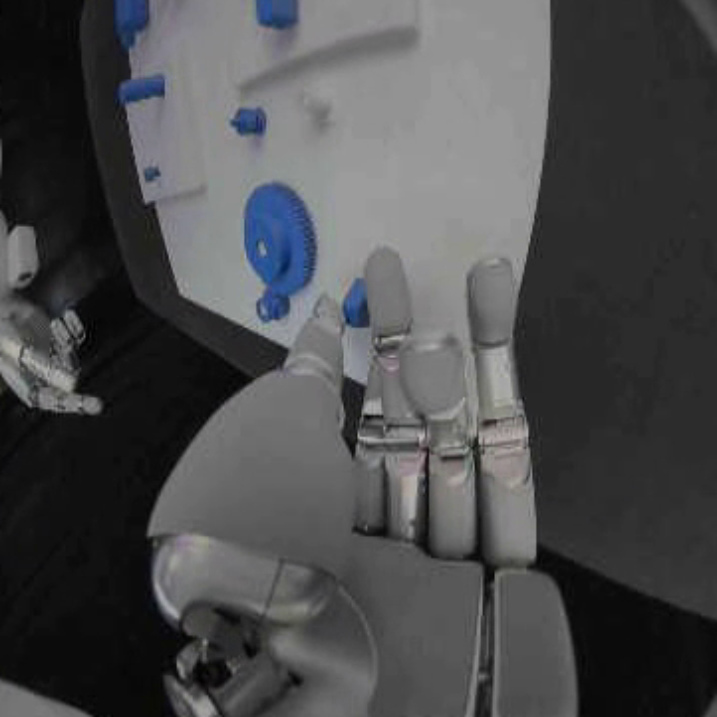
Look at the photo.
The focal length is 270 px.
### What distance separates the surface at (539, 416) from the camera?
14 centimetres

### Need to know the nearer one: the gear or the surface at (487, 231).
the surface at (487, 231)

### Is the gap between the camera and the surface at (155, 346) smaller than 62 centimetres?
no

